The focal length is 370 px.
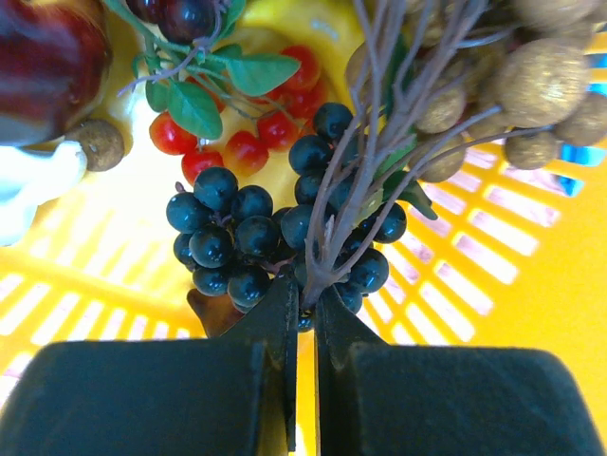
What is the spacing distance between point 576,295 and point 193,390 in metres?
0.155

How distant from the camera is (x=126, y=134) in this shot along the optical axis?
0.206 meters

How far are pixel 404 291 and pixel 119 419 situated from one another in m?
0.203

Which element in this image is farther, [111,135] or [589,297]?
[111,135]

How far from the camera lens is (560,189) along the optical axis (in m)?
0.159

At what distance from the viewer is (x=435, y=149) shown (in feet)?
0.446

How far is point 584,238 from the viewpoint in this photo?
5.66 inches

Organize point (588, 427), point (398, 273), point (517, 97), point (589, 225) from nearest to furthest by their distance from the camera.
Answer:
point (588, 427), point (517, 97), point (589, 225), point (398, 273)

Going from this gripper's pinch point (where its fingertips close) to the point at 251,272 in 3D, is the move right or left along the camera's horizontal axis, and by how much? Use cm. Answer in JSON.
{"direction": "left", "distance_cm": 2.2}

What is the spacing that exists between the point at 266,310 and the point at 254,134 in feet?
0.448

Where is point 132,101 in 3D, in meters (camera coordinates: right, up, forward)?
(-0.097, 0.071, 0.201)

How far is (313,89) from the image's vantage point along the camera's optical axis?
0.641 ft

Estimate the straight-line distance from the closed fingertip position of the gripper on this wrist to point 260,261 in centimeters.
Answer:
2.1

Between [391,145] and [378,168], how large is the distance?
1.4cm

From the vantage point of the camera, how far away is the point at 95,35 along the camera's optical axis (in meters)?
0.145

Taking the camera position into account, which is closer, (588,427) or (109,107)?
(588,427)

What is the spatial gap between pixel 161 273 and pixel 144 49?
0.130 m

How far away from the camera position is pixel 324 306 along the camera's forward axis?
10.2 centimetres

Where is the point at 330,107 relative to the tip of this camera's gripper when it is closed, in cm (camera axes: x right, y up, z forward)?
(1.0, 7.0, 0.7)

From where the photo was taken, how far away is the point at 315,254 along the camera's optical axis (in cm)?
13.1

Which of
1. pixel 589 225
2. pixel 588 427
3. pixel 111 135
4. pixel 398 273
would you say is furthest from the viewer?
pixel 398 273

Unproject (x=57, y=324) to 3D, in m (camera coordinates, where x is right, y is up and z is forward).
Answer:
(-0.134, -0.049, 0.195)

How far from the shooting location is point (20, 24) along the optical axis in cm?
12.6

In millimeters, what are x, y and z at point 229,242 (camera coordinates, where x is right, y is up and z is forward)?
(-33, -5, 154)

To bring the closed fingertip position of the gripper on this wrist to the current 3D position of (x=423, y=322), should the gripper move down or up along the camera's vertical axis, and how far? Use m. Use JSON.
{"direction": "down", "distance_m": 0.031}

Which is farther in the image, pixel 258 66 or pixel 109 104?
pixel 109 104

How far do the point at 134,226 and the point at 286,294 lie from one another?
0.496 feet
